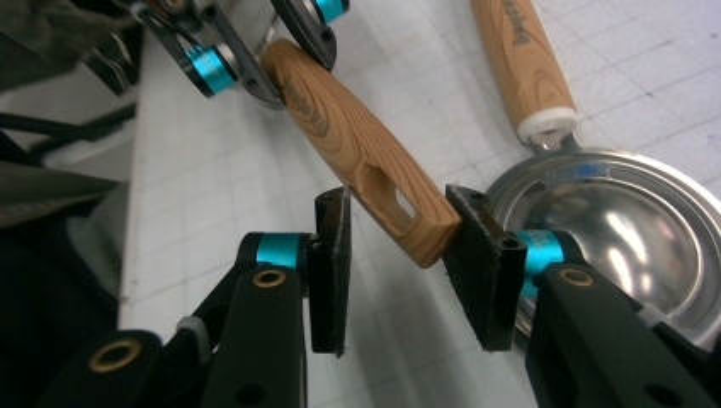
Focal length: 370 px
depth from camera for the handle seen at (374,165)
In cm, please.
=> 8.8 cm
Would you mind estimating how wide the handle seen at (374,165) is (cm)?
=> 1.7 cm
